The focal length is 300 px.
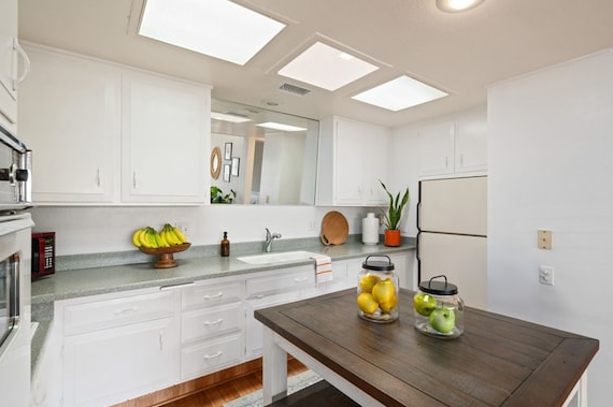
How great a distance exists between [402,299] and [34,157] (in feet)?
7.29

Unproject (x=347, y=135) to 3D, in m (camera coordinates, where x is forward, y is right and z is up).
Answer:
(3.35, 0.46, 0.74)

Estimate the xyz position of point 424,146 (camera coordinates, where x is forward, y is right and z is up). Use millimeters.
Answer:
(3343, 1314, 630)

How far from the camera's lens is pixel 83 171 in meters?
1.95

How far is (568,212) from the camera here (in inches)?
72.1

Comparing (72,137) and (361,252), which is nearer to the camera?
(72,137)

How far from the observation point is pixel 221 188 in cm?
285

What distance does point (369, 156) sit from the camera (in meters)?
3.54

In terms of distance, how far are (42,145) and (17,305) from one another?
1.48m

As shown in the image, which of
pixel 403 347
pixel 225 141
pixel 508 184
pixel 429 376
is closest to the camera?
pixel 429 376

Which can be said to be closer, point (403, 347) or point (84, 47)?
point (403, 347)

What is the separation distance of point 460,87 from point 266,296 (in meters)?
2.25

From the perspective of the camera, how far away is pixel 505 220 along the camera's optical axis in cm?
212

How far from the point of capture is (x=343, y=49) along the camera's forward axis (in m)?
1.80

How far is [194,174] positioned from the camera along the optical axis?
2347mm

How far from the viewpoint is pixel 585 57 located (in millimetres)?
1797

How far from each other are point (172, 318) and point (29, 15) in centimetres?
179

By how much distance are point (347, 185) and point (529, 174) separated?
66.9 inches

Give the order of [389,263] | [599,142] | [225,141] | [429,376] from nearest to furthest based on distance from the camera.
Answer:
[429,376] → [389,263] → [599,142] → [225,141]

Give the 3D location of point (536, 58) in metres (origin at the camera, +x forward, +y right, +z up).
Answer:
(1.85, 1.41, 0.89)

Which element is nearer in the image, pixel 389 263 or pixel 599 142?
pixel 389 263

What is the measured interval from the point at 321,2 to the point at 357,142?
82.8 inches

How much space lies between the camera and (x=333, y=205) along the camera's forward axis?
327 cm
